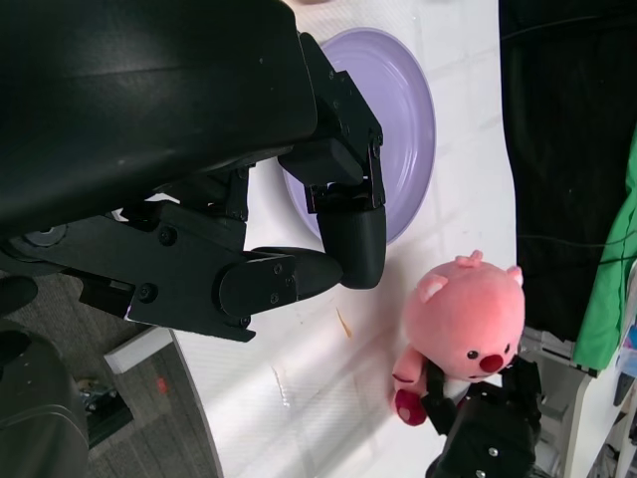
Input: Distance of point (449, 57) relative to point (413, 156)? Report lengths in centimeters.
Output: Close to 13.6 centimeters.
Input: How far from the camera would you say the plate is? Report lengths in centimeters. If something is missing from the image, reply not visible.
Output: 40.7 centimeters.
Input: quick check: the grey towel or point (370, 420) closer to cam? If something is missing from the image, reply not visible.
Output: not visible
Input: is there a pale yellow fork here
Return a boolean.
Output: False
